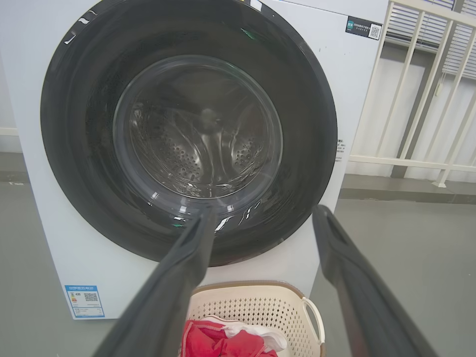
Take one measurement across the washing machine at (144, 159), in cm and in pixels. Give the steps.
Actual span ≈ 59.8 cm
Edges: (25, 159), (347, 159)
Span in the image = 347 - 25 = 322 px
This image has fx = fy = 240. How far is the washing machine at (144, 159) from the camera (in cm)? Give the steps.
Depth = focal length * actual span / span in the image = 240 * 59.8 / 322 = 44.6 cm
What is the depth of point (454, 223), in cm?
138.6
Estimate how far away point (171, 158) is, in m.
0.495
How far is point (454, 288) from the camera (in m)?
0.888
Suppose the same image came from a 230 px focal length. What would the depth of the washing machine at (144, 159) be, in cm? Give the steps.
Depth = focal length * actual span / span in the image = 230 * 59.8 / 322 = 42.7 cm
